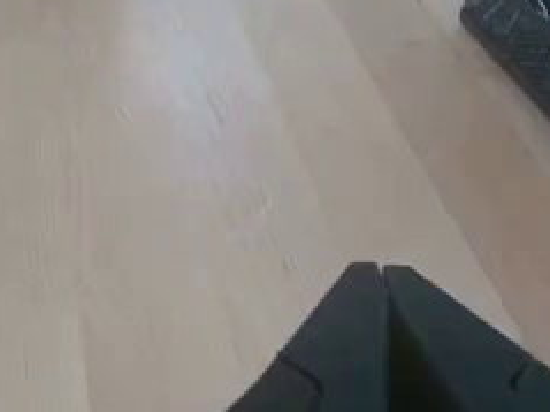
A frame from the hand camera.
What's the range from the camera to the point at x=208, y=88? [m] Approximately 0.337m.
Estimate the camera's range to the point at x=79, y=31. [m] Approximately 0.365m.
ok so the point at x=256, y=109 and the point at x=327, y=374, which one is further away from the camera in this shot The point at x=256, y=109.
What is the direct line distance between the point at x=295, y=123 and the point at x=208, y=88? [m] Approximately 0.045m.
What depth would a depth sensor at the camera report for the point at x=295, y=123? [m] Approximately 0.322m.
